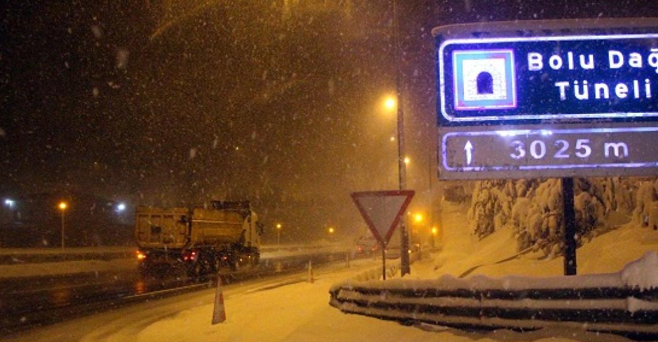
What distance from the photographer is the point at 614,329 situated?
6901mm

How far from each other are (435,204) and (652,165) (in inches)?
1940

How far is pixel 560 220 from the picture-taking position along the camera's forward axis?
17990 millimetres

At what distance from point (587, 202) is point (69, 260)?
30.3 meters

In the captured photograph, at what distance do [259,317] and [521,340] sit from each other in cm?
688

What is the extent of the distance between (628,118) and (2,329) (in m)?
12.3

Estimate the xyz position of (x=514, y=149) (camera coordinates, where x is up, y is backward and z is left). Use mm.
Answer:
(335, -9993, -2828)

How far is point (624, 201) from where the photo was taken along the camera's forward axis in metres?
19.1

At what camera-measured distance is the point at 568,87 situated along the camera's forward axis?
10.1 metres

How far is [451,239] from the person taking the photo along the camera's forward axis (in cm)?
4105

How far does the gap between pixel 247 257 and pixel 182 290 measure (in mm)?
17037

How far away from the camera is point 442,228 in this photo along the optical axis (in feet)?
183

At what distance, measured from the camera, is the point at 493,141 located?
32.9 feet

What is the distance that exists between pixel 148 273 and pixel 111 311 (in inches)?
553

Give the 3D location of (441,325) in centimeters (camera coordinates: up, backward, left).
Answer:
(-201, -846, -146)

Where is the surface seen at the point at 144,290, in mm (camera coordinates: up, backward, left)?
(-4196, -23178, 6484)

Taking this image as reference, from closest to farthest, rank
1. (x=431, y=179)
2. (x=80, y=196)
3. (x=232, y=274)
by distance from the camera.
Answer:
(x=232, y=274) < (x=431, y=179) < (x=80, y=196)

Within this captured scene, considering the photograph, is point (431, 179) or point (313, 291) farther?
point (431, 179)

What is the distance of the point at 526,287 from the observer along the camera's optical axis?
746 centimetres

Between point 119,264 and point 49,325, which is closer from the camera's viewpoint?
point 49,325

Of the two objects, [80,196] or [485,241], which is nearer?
[485,241]

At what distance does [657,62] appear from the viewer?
32.7 ft

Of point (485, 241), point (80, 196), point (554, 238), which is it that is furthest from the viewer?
point (80, 196)
